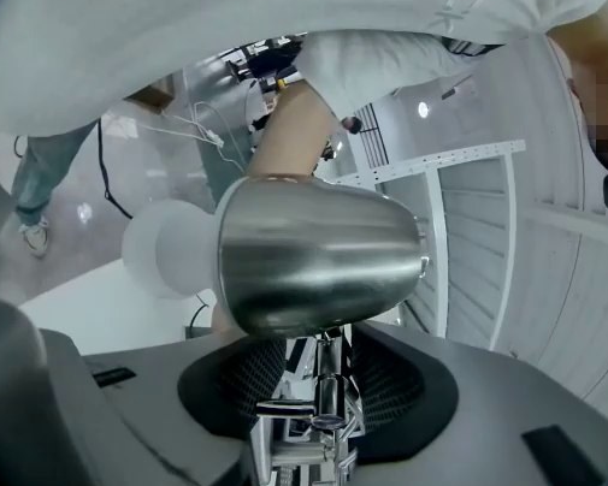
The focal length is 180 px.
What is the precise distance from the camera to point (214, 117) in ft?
4.59

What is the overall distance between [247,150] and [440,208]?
7.248 feet

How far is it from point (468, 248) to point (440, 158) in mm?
753

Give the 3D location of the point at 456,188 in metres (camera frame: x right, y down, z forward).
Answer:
(0.895, -0.311, 0.829)

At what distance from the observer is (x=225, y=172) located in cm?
153.6

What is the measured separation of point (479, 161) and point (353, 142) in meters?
5.61

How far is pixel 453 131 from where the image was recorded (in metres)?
3.43

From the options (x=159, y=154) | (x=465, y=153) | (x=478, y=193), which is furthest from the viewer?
(x=159, y=154)

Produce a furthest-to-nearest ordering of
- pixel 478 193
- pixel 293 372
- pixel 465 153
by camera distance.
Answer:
pixel 478 193 → pixel 465 153 → pixel 293 372

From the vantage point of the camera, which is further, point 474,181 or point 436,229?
point 474,181

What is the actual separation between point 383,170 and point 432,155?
0.607 ft

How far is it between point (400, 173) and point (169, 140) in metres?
1.29

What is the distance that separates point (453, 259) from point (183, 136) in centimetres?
209.1

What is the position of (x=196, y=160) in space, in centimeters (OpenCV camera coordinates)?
(-79.7, -59.2, 116.2)

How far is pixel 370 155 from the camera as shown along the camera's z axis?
17.410 feet

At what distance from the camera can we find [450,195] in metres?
0.91

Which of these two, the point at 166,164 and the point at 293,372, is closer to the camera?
the point at 293,372

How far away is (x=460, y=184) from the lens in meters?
0.79

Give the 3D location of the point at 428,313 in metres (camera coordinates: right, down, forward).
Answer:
(0.658, 0.391, 0.826)

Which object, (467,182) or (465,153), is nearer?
(465,153)

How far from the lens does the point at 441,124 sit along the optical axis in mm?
3653

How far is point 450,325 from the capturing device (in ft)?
4.04

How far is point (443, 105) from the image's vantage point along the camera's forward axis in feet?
11.24
